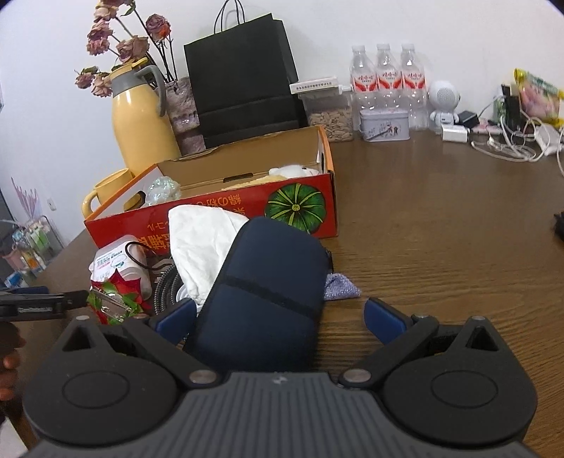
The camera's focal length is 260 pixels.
- Would you say pixel (311, 45) is behind pixel (161, 40), depth-wise, from the camera's view? Answer yes or no.
- Yes
- Taking pixel (354, 229) as the reference, how far behind it is pixel (360, 112) in depth?
- 24.1 centimeters
- Of pixel (442, 347) and pixel (421, 130), which lies nearer to the camera?
- Pixel (442, 347)
- Say the depth of pixel (454, 76).
- 47.1 centimeters
